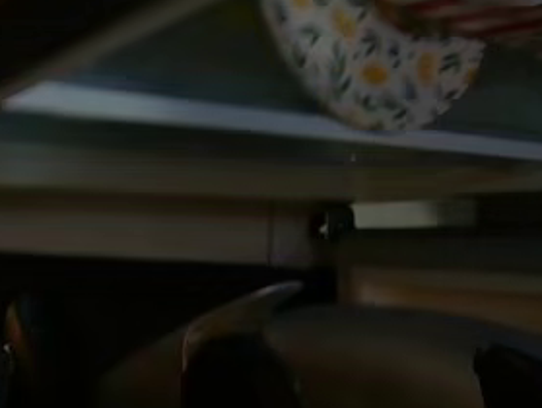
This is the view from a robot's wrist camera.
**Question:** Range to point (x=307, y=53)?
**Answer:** approximately 386 mm

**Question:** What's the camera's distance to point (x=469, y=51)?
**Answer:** approximately 449 mm

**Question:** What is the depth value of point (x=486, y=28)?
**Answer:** approximately 432 mm

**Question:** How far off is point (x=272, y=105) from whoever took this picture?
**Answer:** approximately 379 mm

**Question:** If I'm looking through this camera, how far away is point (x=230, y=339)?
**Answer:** approximately 379 mm

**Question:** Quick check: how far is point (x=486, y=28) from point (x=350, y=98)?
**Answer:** approximately 87 mm

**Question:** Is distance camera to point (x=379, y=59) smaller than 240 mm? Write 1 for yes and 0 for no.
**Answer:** 0

